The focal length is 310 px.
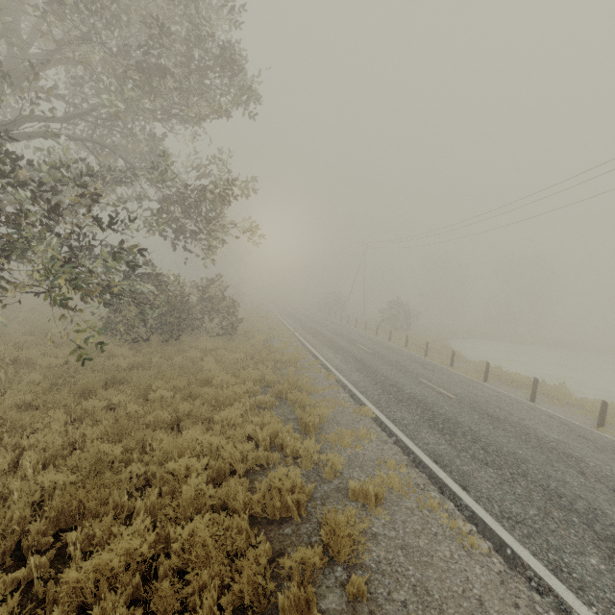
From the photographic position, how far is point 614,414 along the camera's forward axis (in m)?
12.7

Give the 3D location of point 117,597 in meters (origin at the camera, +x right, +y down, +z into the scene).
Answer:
(-2.01, 3.07, 3.26)

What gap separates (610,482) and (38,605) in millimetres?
9847

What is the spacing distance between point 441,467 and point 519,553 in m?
2.06

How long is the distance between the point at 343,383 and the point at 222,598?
28.4ft

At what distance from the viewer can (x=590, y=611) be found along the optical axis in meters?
3.67

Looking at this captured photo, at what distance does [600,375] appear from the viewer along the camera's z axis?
2484 cm

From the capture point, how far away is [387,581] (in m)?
3.91

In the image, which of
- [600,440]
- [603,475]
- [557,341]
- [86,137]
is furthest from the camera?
[557,341]

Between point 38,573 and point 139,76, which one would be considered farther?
point 139,76

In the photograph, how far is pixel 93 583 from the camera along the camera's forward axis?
343 cm

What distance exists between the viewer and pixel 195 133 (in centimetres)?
1142

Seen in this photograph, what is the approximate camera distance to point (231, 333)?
58.7 feet

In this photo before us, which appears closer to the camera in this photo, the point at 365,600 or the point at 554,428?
the point at 365,600

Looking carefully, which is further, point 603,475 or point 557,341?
point 557,341

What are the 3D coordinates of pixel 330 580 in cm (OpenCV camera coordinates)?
(28, 341, 383)

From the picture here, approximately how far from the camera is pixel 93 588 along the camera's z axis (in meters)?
3.31

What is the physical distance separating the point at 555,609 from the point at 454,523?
139 cm

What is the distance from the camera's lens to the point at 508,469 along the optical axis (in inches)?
260

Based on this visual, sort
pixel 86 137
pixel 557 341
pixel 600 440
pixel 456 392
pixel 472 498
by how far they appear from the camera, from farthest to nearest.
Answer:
pixel 557 341, pixel 456 392, pixel 86 137, pixel 600 440, pixel 472 498

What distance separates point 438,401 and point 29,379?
482 inches
